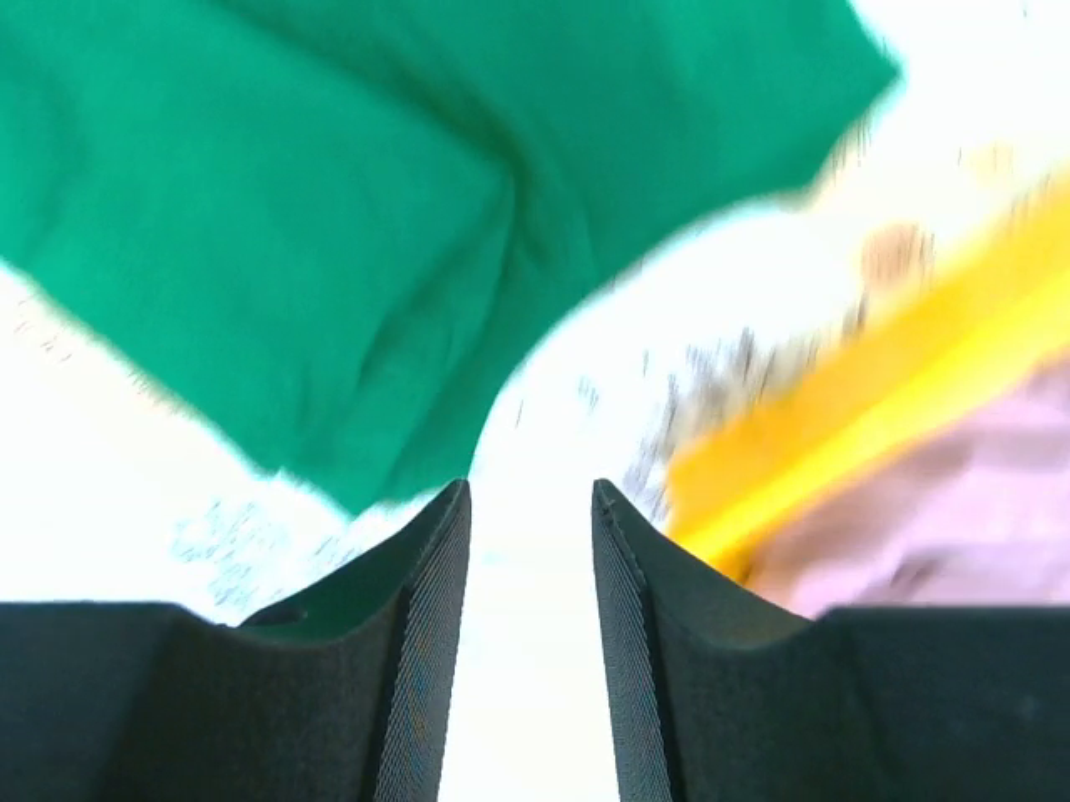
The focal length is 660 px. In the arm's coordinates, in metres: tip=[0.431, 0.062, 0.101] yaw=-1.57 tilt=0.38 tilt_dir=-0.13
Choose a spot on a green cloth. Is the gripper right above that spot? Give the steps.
Green cloth: pixel (325, 209)
Where the gripper would land: (520, 343)
Error right in the image ≈ -0.058 m
Error up in the image ≈ 0.047 m
Image right, in the arm's axes = (cos(yaw), sin(yaw)) = (cos(-1.57), sin(-1.57)) = (0.001, -1.000)
Image up, in the arm's axes = (-sin(yaw), cos(yaw)) = (1.000, 0.001)
Move = error right × image right + error up × image up = -0.058 × (0.001, -1.000) + 0.047 × (1.000, 0.001) = (0.047, 0.058) m
New position = tip + move = (0.431, 0.062) + (0.047, 0.058) = (0.478, 0.120) m
Distance to move = √(0.047² + 0.058²) = 0.075 m
Lined up (within 0.02 m)? 0.075 ≥ 0.02, so no
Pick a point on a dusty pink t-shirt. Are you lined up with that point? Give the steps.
Dusty pink t-shirt: pixel (960, 525)
Where the gripper would land: (520, 343)
Error right in the image ≈ 0.139 m
Error up in the image ≈ -0.044 m
Image right, in the arm's axes = (cos(yaw), sin(yaw)) = (cos(-1.57), sin(-1.57)) = (0.001, -1.000)
Image up, in the arm's axes = (-sin(yaw), cos(yaw)) = (1.000, 0.001)
Move = error right × image right + error up × image up = 0.139 × (0.001, -1.000) + (-0.044) × (1.000, 0.001) = (-0.044, -0.139) m
New position = tip + move = (0.431, 0.062) + (-0.044, -0.139) = (0.387, -0.077) m
Distance to move = √((-0.044)² + (-0.139)²) = 0.146 m
Lined up (within 0.02 m)? 0.146 ≥ 0.02, so no
